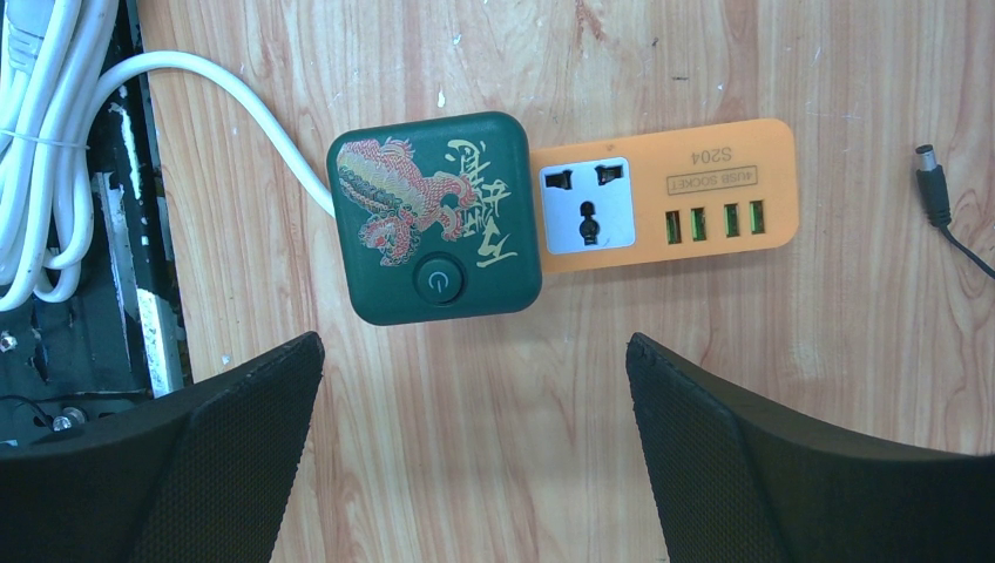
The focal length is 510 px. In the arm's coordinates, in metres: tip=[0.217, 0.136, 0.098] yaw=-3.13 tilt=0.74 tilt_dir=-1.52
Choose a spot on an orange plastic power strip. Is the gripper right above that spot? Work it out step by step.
Orange plastic power strip: at (689, 190)
Going straight down, the gripper lands at: (487, 298)
Gap right in the picture ≈ 0.078 m
Gap up in the picture ≈ 0.047 m
Picture right, in the arm's axes = (cos(yaw), sin(yaw)) = (cos(-3.13), sin(-3.13)) = (-1.000, -0.012)
Picture up, in the arm's axes = (-sin(yaw), cos(yaw)) = (0.012, -1.000)
Move = gap right × picture right + gap up × picture up = 0.078 × (-1.000, -0.012) + 0.047 × (0.012, -1.000) = (-0.077, -0.048) m
Target = tip + move = (0.217, 0.136) + (-0.077, -0.048) = (0.140, 0.088) m
Length of the move = √((-0.077)² + (-0.048)²) = 0.091 m
Lined up (within 0.02 m)? 0.091 ≥ 0.02, so no
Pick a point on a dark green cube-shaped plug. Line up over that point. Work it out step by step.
Dark green cube-shaped plug: at (430, 176)
Going straight down, the gripper lands at: (487, 298)
Gap right in the picture ≈ -0.011 m
Gap up in the picture ≈ 0.048 m
Picture right, in the arm's axes = (cos(yaw), sin(yaw)) = (cos(-3.13), sin(-3.13)) = (-1.000, -0.012)
Picture up, in the arm's axes = (-sin(yaw), cos(yaw)) = (0.012, -1.000)
Move = gap right × picture right + gap up × picture up = -0.011 × (-1.000, -0.012) + 0.048 × (0.012, -1.000) = (0.012, -0.048) m
Target = tip + move = (0.217, 0.136) + (0.012, -0.048) = (0.229, 0.088) m
Length of the move = √(0.012² + (-0.048)²) = 0.049 m
Lined up already (within 0.02 m)? 0.049 ≥ 0.02, so no
